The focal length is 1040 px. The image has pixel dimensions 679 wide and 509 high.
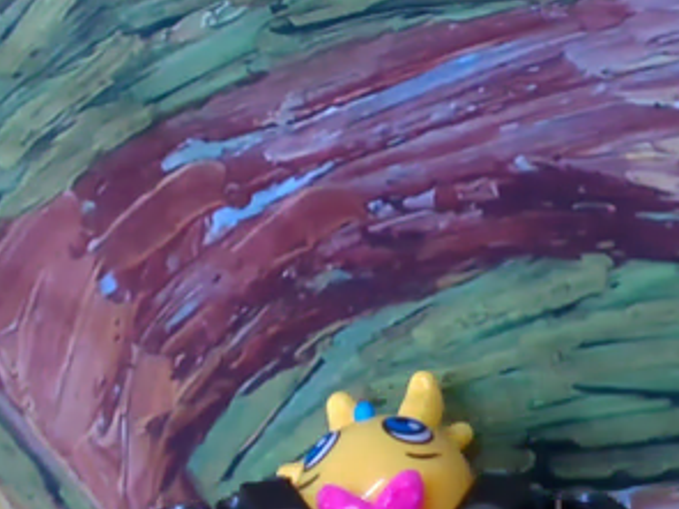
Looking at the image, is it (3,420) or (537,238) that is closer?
(537,238)

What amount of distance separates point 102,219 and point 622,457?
165 millimetres

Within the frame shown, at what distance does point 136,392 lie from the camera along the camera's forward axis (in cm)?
31.0

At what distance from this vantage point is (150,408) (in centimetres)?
31.0

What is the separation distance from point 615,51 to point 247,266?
0.122 meters

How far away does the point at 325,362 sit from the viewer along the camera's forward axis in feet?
0.995

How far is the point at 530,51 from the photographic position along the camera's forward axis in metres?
0.289

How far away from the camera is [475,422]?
30.0 cm

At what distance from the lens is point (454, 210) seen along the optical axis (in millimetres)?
295

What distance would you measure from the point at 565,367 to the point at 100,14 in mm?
168

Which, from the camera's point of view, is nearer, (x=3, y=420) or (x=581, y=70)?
(x=581, y=70)

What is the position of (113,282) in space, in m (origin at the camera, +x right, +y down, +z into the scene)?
(-0.065, 0.008, 0.308)

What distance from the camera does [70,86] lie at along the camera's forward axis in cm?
30.3

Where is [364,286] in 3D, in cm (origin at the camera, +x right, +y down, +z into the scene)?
(0.7, 0.9, 30.0)

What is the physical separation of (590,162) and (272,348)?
0.347 ft

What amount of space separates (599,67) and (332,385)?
0.390 feet

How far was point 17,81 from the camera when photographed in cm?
30.3

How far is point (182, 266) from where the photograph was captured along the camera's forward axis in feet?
1.003

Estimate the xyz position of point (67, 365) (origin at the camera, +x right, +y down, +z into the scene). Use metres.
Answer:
(-0.079, 0.032, 0.312)

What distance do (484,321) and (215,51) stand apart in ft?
0.360

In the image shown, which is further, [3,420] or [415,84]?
[3,420]
